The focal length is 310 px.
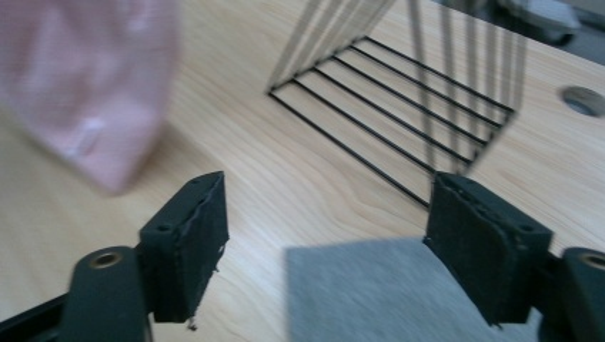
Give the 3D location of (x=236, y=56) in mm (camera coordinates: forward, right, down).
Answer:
(350, -74, -130)

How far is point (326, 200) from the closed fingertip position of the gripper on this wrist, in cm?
13.0

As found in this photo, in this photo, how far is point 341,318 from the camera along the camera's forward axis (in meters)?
0.186

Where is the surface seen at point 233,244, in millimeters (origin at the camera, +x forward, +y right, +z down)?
(217, -48, 52)

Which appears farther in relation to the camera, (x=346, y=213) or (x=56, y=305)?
(x=346, y=213)

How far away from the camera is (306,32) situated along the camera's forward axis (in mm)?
385

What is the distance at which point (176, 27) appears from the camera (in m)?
0.200

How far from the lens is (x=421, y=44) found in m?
0.375

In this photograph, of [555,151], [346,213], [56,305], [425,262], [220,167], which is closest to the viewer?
[56,305]

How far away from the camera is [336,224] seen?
229 mm

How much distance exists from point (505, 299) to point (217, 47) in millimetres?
367

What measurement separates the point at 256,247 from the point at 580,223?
0.245 meters

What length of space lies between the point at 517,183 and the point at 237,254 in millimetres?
232

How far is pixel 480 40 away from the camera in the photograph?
0.386 metres

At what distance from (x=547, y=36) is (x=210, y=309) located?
1.904 metres

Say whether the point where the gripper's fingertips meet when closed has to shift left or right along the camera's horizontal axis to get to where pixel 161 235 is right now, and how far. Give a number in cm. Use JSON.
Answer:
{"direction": "left", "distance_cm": 3.8}

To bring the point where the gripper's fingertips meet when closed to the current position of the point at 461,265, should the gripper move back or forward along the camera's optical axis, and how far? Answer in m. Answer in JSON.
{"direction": "back", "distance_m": 0.029}

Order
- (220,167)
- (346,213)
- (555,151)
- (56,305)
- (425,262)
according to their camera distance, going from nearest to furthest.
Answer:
(56,305), (425,262), (346,213), (220,167), (555,151)

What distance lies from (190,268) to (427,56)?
0.372m

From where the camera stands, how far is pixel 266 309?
0.192 metres

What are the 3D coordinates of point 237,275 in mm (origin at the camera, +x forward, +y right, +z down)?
(204, -42, 69)

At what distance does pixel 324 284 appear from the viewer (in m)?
0.196

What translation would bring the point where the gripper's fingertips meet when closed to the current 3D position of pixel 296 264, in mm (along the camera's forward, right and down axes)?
(89, -13, 54)

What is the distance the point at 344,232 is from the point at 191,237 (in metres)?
0.165

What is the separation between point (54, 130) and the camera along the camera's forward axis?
0.237m

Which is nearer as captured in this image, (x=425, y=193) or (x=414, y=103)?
(x=425, y=193)

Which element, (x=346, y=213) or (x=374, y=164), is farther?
(x=374, y=164)
